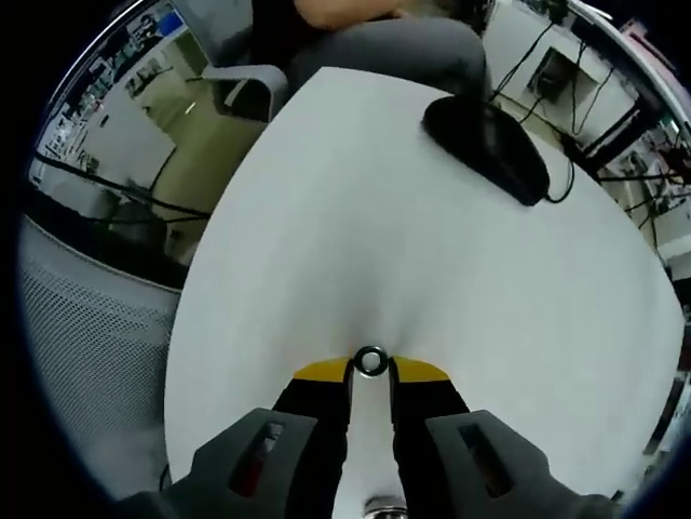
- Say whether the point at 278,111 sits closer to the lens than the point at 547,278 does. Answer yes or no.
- No
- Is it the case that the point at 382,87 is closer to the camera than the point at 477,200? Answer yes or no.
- No
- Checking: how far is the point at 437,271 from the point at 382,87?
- From the point at 437,271 to the point at 382,87 it is 17.5 centimeters.
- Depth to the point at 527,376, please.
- In camera coordinates, the point at 527,376 has a depth of 11.6 centimeters.
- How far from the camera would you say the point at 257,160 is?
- The camera's distance to the point at 257,160 comes out to 15.5 centimeters.
